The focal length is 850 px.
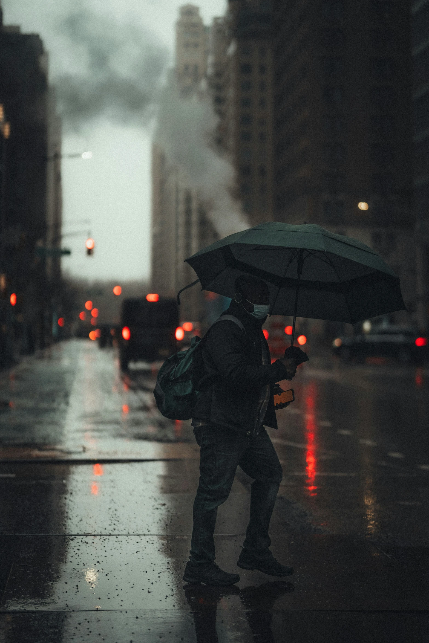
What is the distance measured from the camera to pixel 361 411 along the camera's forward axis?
16656 mm

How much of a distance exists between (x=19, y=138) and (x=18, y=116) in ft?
5.42

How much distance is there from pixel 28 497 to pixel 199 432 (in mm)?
3182

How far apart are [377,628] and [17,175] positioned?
217 feet

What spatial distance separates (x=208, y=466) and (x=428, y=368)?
110 feet

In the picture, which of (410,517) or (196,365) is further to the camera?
(410,517)

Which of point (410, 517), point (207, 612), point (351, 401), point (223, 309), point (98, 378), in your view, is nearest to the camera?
point (207, 612)

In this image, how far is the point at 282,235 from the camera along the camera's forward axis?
5211mm

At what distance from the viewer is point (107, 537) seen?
6.23m

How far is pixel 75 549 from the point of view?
586 cm

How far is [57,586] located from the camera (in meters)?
4.95

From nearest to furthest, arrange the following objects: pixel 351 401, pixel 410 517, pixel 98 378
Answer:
pixel 410 517 → pixel 351 401 → pixel 98 378

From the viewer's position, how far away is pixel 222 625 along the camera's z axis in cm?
435

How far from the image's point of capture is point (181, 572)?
5.30 meters

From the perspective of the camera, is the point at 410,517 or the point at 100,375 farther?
the point at 100,375

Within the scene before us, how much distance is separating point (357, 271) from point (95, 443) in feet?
22.1

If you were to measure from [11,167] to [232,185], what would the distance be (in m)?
31.4

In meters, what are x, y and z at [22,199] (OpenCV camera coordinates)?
(-15.87, -10.13, 70.12)

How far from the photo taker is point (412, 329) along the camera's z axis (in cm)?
4025

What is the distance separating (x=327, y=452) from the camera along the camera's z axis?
11.0m

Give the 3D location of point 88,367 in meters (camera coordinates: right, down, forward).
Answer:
(-5.04, 1.82, 33.88)

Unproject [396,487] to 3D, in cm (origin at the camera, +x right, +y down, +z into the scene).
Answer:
(183, 167, 851)

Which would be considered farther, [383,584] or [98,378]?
[98,378]
